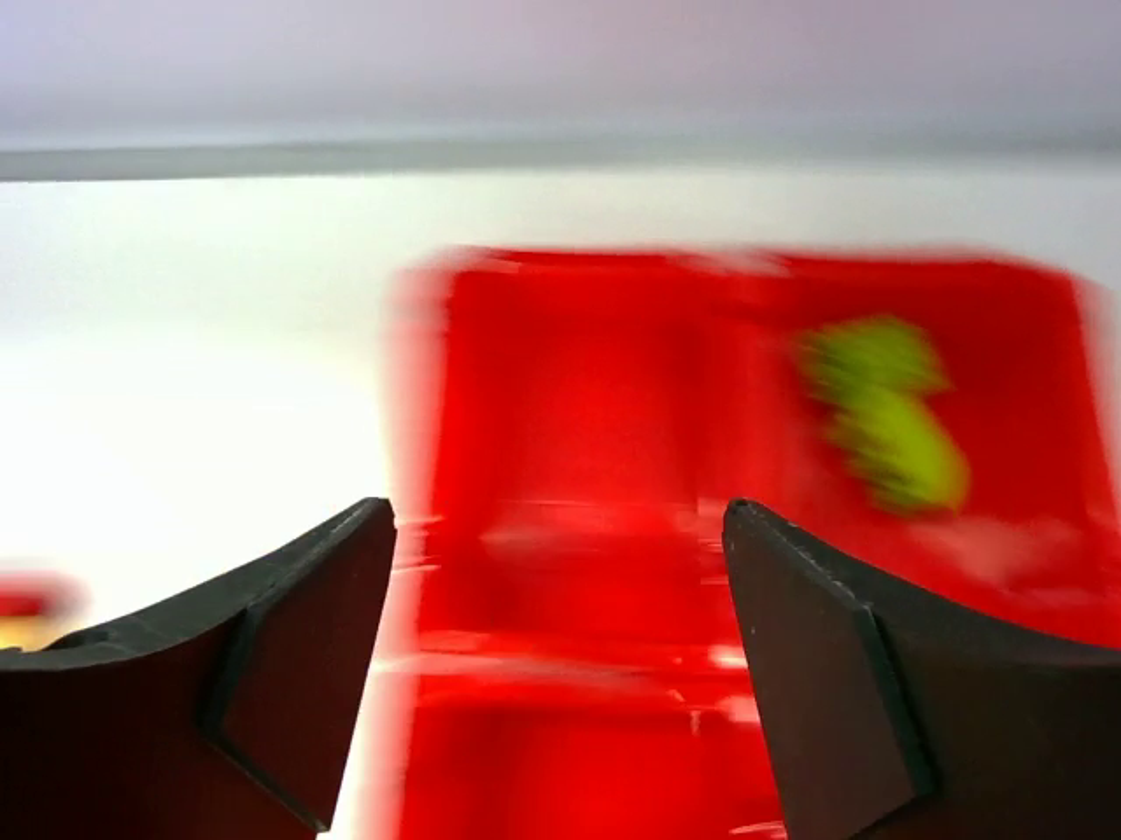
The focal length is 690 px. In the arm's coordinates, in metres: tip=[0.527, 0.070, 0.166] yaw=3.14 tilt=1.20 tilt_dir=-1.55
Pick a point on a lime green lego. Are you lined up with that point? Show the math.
Lime green lego: at (873, 368)
Going straight down, the gripper lands at: (582, 587)
Error right in the picture ~ 0.126 m
Error up in the picture ~ 0.086 m
Picture right, in the arm's axes = (cos(yaw), sin(yaw)) = (cos(3.14), sin(3.14)) = (-1.000, 0.002)
Picture up, in the arm's axes = (-sin(yaw), cos(yaw)) = (-0.002, -1.000)
Move = error right * picture right + error up * picture up = 0.126 * (-1.000, 0.002) + 0.086 * (-0.002, -1.000) = (-0.126, -0.086) m
New position = tip + move = (0.527, 0.070) + (-0.126, -0.086) = (0.401, -0.016) m
Length of the move = sqrt((-0.126)**2 + (-0.086)**2) = 0.153 m
Lined up (within 0.02 m)? 0.153 >= 0.02, so no
